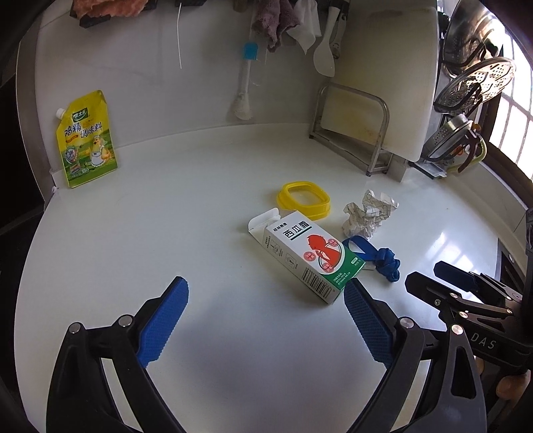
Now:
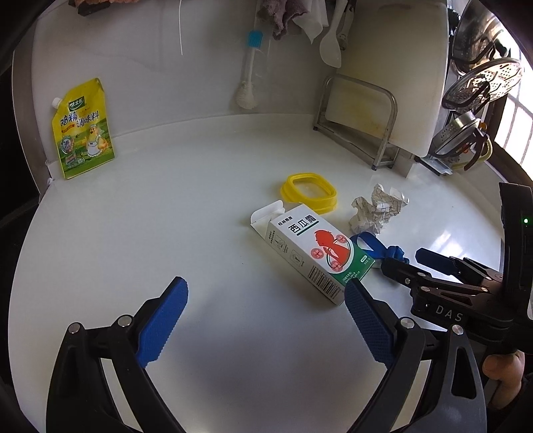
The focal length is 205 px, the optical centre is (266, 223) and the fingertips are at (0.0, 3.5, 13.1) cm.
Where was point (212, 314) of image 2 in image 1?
[211, 315]
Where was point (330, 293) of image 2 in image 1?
[323, 293]
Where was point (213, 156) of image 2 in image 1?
[211, 166]
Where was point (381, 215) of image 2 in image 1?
[372, 219]
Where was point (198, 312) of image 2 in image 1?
[198, 313]
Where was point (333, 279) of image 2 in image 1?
[324, 279]
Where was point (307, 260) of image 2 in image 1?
[301, 262]
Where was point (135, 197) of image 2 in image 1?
[137, 205]
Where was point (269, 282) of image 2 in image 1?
[266, 284]
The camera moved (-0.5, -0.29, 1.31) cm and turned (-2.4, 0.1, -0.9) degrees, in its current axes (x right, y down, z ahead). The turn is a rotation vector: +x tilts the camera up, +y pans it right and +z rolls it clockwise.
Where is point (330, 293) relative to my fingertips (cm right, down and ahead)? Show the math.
In image 1: (323, 293)
Lens distortion: small
Without the rotation = (323, 293) rotated by (2.4, -0.1, 0.9) degrees = (321, 284)
Parallax in x = 321 - 330 = -9 px, too small to triangulate
Depth by eye ≈ 16.3 cm
Right of the camera ≈ 5.5 cm
Down from the camera ≈ 6.1 cm
Offset = (right, down, depth) - fingertips = (5.5, 6.1, 16.3) - (0.0, 3.5, 13.1) = (5.5, 2.6, 3.2) cm
Between the fingers? no
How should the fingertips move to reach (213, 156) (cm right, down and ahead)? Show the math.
In image 1: (211, 166)
Lens distortion: small
Without the rotation = (211, 166) rotated by (2.4, -0.1, 0.9) degrees = (211, 156)
Parallax in x = 211 - 213 = -2 px, too small to triangulate
Depth by eye ≈ 33.1 cm
Right of the camera ≈ -9.3 cm
Down from the camera ≈ -11.5 cm
Offset = (right, down, depth) - fingertips = (-9.3, -11.5, 33.1) - (0.0, 3.5, 13.1) = (-9.3, -15.0, 20.0) cm
Between the fingers? no
